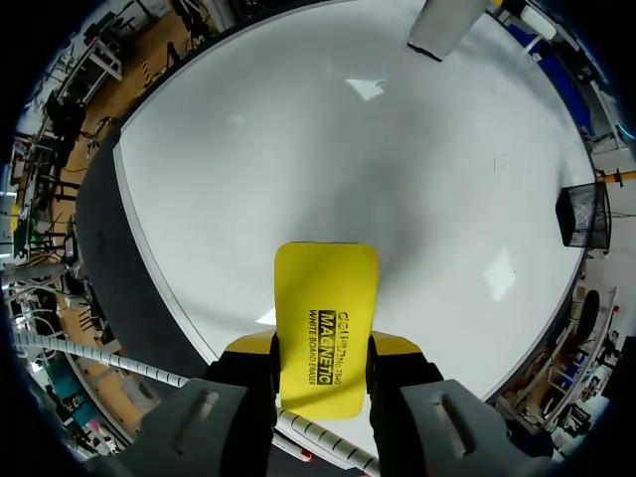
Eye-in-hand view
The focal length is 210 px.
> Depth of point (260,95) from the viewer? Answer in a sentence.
I'd say 149 mm.
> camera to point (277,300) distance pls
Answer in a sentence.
It's about 93 mm away.
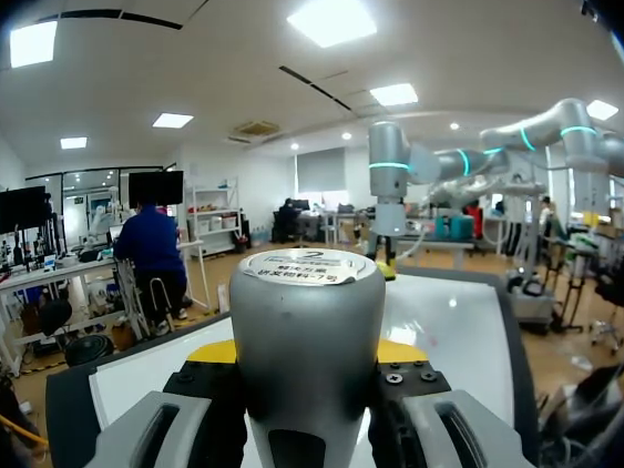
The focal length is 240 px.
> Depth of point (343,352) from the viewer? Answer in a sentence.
I'd say 62 mm.
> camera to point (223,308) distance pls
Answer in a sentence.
It's about 2118 mm away.
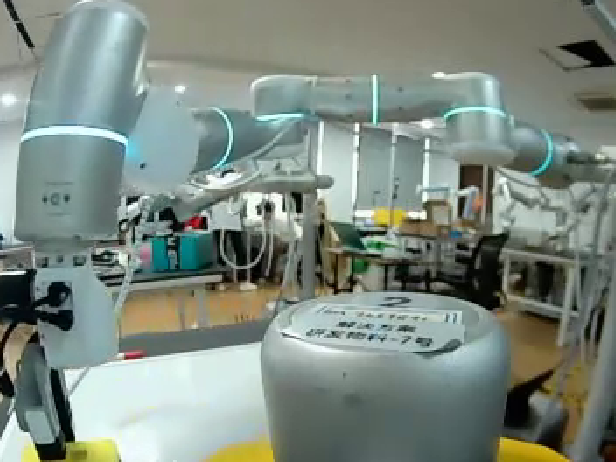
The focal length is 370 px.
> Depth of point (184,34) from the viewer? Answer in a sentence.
I'd say 3039 mm.
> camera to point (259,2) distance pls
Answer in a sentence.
It's about 2578 mm away.
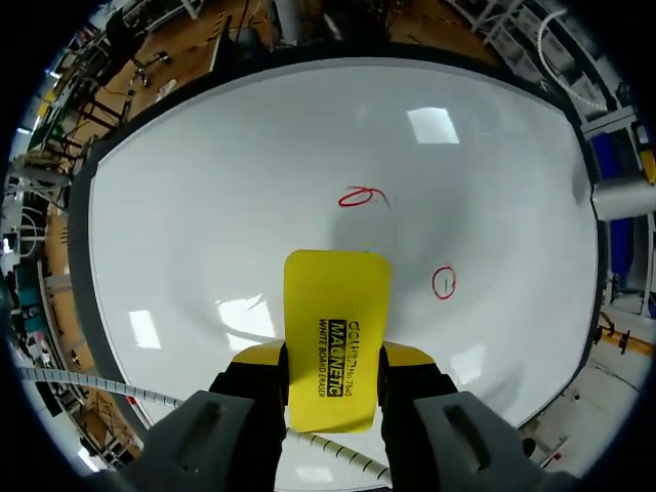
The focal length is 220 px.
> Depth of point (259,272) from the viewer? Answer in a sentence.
I'd say 167 mm.
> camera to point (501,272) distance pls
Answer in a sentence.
It's about 170 mm away.
